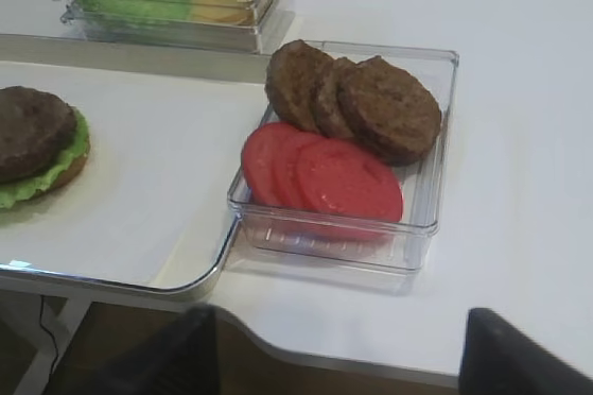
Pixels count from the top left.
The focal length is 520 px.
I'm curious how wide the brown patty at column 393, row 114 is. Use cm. 8.3
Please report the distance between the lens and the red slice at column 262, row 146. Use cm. 34.9
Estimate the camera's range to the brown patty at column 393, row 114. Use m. 0.391
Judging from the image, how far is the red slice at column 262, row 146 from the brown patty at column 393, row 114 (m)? 0.106
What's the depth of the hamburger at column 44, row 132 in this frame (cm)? 38.1
